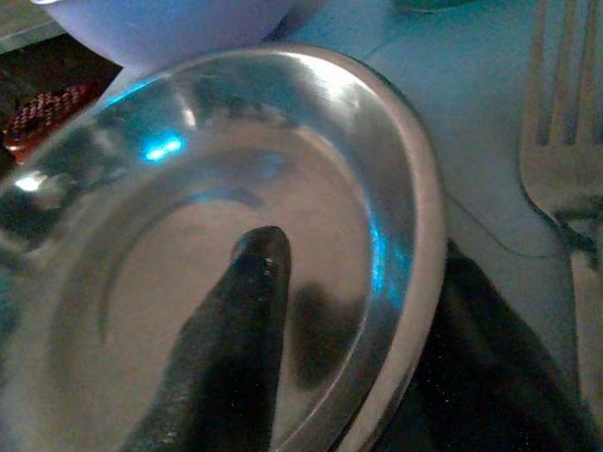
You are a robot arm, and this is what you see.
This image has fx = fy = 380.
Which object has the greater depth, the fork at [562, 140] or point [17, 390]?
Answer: Point [17, 390] is the more distant one.
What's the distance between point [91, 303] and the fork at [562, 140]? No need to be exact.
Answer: I get 17cm.
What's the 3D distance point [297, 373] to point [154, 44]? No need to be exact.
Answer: roughly 14cm
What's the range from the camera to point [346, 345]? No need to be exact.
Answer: It's about 10cm away.
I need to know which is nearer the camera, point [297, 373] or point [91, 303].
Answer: That's point [297, 373].
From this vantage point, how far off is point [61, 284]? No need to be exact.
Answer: 15cm.
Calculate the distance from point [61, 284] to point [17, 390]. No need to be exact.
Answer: Just about 4cm.
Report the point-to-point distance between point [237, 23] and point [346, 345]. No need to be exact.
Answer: That's roughly 13cm.
